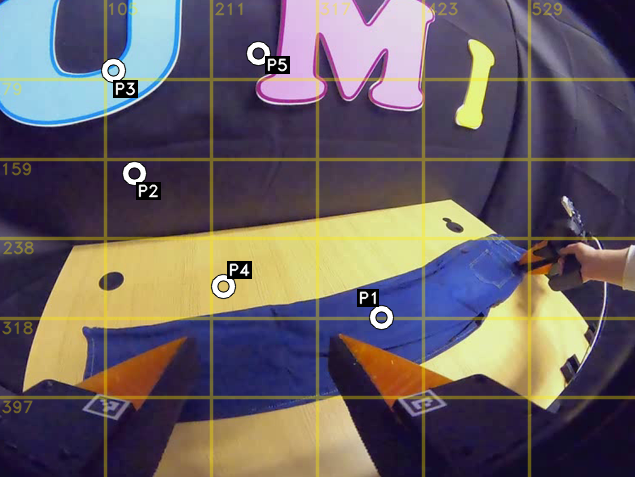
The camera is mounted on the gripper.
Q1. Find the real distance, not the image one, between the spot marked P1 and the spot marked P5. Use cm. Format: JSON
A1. {"estimate_cm": 50.0}

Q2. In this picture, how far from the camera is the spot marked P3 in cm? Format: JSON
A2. {"estimate_cm": 20.7}

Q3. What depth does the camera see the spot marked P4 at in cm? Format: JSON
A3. {"estimate_cm": 44.7}

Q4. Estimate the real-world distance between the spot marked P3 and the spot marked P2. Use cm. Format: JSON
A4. {"estimate_cm": 20.5}

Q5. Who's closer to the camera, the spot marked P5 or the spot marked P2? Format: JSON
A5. {"estimate": "spot marked P5"}

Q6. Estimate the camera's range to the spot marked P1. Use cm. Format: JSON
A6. {"estimate_cm": 43.4}

